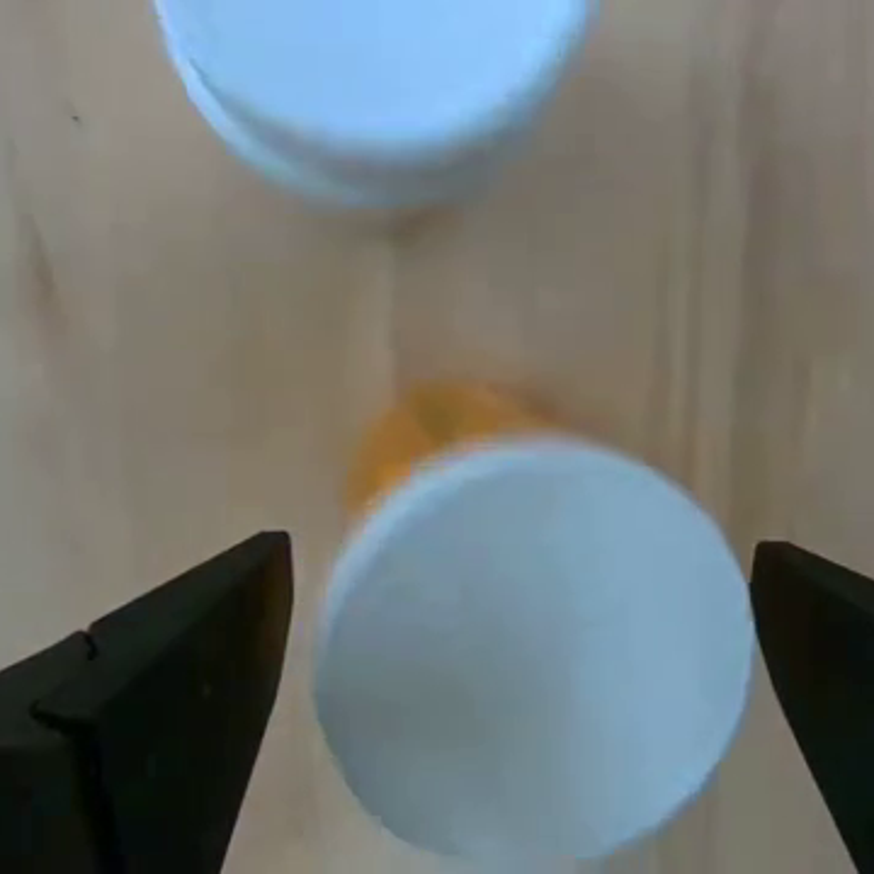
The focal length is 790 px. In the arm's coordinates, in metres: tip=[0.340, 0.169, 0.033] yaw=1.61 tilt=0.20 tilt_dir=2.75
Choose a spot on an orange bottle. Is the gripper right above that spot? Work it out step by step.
Orange bottle: pixel (532, 642)
Spot straight below the gripper: (537, 581)
Error right in the picture ≈ -0.007 m
Error up in the picture ≈ 0.005 m, ignoring height (the point only appears below the landing spot because of the viewpoint)
Picture right, in the arm's axes = (cos(yaw), sin(yaw)) = (cos(1.61), sin(1.61)) = (-0.039, 0.999)
Picture up, in the arm's axes = (-sin(yaw), cos(yaw)) = (-0.999, -0.039)
Move = error right · picture right + error up · picture up = -0.007 · (-0.039, 0.999) + 0.005 · (-0.999, -0.039) = (-0.005, -0.007) m
Goal = tip + move = (0.340, 0.169) + (-0.005, -0.007) = (0.335, 0.162) m
Length of the move = √((-0.005)² + (-0.007)²) = 0.009 m
Lined up (within 0.02 m)? 0.009 < 0.02, so yes
